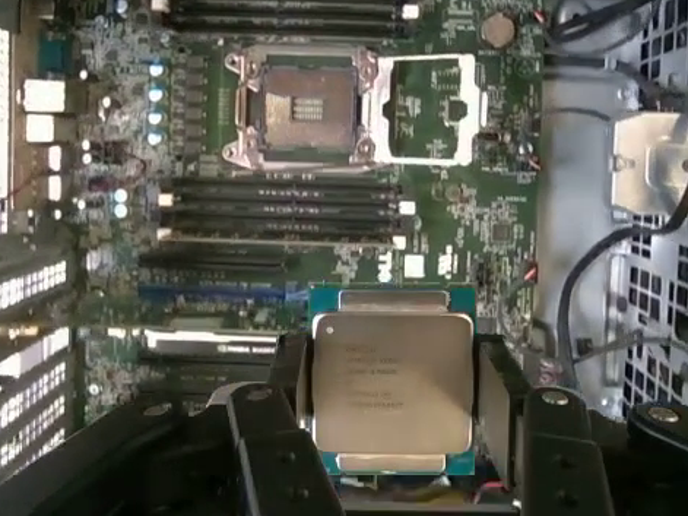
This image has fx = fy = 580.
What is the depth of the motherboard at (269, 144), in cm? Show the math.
Physical span ≈ 28.6 cm
Edge pixels: (65, 139), (533, 151)
Span in the image = √((533 - 65)² + (151 - 139)²) = 468 px
Distance from the camera = focal length × physical span / span in the image = 580 × 28.6 / 468 = 35.4 cm
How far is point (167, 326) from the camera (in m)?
0.293
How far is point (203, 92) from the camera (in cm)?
35.5
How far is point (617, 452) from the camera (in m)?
0.104
